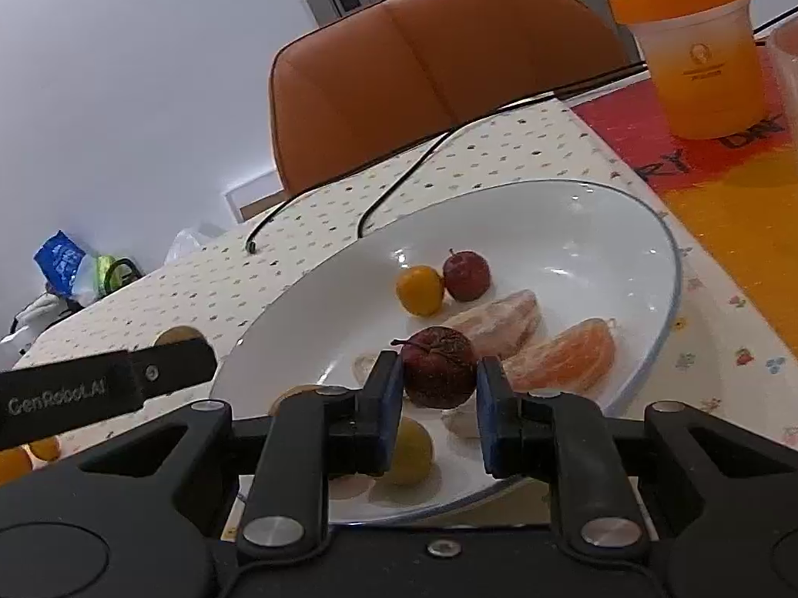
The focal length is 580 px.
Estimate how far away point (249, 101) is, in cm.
167.8
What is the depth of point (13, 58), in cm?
152.7
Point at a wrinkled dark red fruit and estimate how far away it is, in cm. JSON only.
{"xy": [440, 365], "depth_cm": 13.4}
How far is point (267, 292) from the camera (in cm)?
40.6
